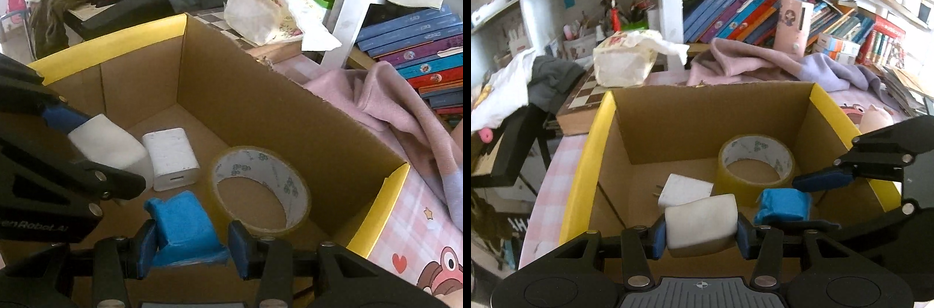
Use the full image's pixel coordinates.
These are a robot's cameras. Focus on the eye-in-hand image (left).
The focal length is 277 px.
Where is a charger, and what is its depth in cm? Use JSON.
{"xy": [170, 156], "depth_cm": 24.4}
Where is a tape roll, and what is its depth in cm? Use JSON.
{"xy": [260, 191], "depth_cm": 25.9}
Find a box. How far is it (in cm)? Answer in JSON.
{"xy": [275, 81], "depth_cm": 20.4}
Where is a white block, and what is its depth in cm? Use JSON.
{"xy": [107, 146], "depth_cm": 16.1}
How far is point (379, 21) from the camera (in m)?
0.389
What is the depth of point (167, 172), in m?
0.233
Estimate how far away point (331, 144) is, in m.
0.187
